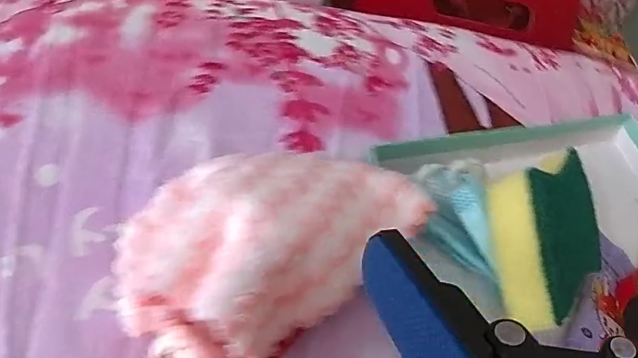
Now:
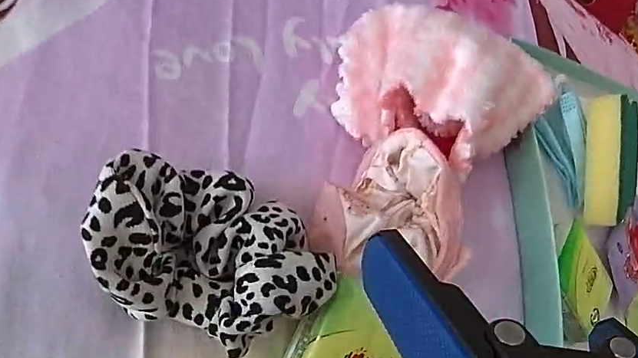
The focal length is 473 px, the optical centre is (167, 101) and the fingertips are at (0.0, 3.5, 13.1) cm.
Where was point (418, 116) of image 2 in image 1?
[184, 312]
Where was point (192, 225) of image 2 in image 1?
out of view
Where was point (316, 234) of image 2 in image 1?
out of view
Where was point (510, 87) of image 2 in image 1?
[322, 239]
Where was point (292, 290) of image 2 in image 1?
out of view
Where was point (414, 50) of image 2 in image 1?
[170, 235]
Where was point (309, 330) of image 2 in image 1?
out of view
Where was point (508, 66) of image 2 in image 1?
[320, 211]
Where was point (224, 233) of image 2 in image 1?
out of view
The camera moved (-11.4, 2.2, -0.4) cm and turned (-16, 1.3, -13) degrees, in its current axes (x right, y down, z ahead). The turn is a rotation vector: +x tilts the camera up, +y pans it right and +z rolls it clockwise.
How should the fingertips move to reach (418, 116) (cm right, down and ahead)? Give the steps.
Match in image 1: (184, 312)
Lens distortion: too large to triangulate
Depth by eye ≈ 17.8 cm
Right of the camera ≈ 10.5 cm
Down from the camera ≈ 0.6 cm
From the fingertips = (right, down, depth) - fingertips = (10.5, 0.6, 17.8) - (0.0, 3.5, 13.1) = (10.5, -2.9, 4.7) cm
If I closed now, would that point be between the fingertips? no
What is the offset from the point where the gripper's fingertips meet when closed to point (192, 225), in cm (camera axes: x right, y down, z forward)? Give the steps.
Match in image 1: out of view, so can't triangulate
Depth by eye ≈ 15.6 cm
Right of the camera = (x - centre x) × depth / focal length = (192 - 167) × 15.6 / 473 = 0.8 cm
Down from the camera = (y - centre y) × depth / focal length = (225 - 101) × 15.6 / 473 = 4.1 cm
From the fingertips = (right, down, depth) - fingertips = (0.8, 4.1, 15.6) - (0.0, 3.5, 13.1) = (0.8, 0.6, 2.5) cm
If I closed now, would that point be between the fingertips? no
